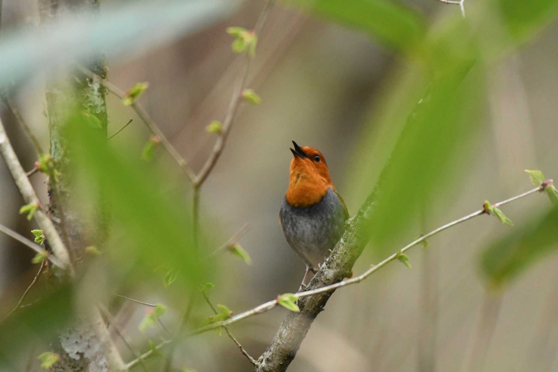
**What gripper opening do I need for the small bird perched at (311, 209) in metres?**
0.055 meters

